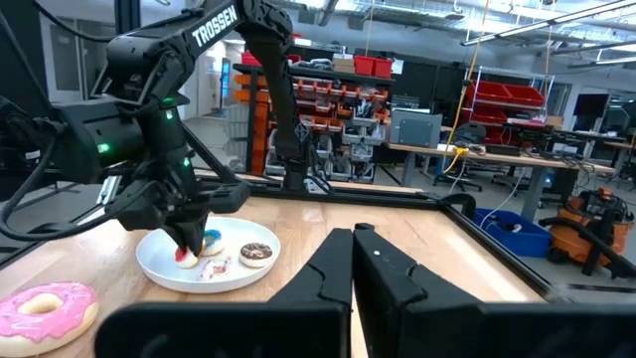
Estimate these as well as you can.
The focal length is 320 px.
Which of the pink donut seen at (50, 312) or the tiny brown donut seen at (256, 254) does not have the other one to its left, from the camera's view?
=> the pink donut
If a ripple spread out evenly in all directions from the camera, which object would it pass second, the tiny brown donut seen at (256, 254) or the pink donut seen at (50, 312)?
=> the tiny brown donut
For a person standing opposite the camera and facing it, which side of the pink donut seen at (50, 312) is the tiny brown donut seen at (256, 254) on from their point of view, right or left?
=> left
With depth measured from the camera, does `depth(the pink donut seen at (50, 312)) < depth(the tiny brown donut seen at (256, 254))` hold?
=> yes
